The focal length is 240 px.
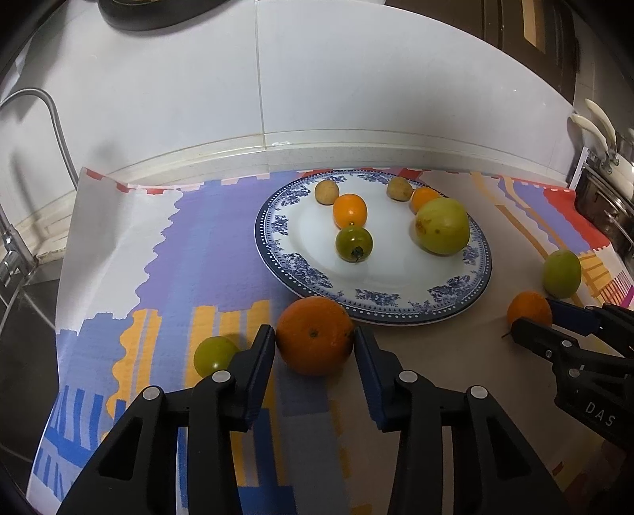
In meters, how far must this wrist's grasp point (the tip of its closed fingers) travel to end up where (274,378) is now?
0.036

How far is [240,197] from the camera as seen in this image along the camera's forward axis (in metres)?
0.261

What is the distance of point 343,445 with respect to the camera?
3.95 inches

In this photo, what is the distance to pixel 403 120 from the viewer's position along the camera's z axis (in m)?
0.268

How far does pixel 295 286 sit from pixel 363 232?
0.066m

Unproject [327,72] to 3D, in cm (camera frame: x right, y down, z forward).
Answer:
(1.6, -23.0, 21.6)

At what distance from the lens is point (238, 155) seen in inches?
10.50

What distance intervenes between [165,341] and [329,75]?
313 millimetres

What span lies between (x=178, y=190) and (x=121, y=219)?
8.7 centimetres

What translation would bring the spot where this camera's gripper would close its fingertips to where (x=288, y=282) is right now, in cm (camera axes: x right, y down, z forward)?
(-1.7, -2.6, 2.8)

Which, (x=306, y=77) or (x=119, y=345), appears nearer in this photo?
(x=119, y=345)

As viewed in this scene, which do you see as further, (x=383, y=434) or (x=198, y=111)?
(x=198, y=111)

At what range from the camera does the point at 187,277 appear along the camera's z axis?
183 millimetres

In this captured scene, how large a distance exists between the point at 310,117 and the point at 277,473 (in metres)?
0.335

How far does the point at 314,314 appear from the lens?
115 millimetres

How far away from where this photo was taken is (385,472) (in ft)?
0.289

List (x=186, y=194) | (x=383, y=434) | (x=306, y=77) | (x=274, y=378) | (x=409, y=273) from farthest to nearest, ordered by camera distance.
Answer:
1. (x=186, y=194)
2. (x=306, y=77)
3. (x=409, y=273)
4. (x=274, y=378)
5. (x=383, y=434)

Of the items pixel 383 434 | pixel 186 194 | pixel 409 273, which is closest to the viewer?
pixel 383 434

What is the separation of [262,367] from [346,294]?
0.268ft

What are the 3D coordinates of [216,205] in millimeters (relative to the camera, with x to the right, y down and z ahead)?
(-110, -73, 254)

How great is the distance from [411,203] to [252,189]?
0.179 metres

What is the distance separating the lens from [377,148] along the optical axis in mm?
283

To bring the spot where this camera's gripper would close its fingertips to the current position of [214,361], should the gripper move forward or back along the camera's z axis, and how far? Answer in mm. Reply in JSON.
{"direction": "back", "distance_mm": 19}

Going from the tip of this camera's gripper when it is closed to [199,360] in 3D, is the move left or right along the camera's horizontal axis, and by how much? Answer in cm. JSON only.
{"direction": "left", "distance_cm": 6.1}

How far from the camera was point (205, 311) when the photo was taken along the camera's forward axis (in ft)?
0.524

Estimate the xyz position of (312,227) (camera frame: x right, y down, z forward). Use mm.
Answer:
(-2, -37, 217)

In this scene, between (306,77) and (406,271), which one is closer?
(406,271)
